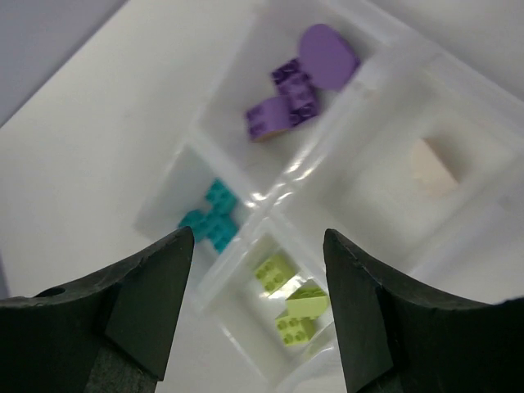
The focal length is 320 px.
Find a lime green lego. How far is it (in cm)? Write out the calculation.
Pixel: (275, 272)
Opposite edges: (262, 284), (286, 261)
Size in pixels = √((286 - 262)² + (284 - 261)²) = 33 px
Actual size ≈ 3.7 cm
Distance from the camera = focal length · actual size / size in pixels = 320 · 3.7 / 33 = 35.9 cm
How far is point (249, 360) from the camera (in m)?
0.35
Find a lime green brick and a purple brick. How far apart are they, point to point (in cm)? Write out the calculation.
Lime green brick: pixel (308, 302), depth ≈ 31.2 cm
Purple brick: pixel (291, 81), depth ≈ 30.7 cm
Offset in the image plane ≈ 21.4 cm
Depth offset = 31.2 - 30.7 = 0.5 cm
Total distance = √(offset in the image plane² + depth offset²) = √(21.4² + 0.5²) = 21.4 cm
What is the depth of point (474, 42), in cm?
24.7
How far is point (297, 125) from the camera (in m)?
0.33
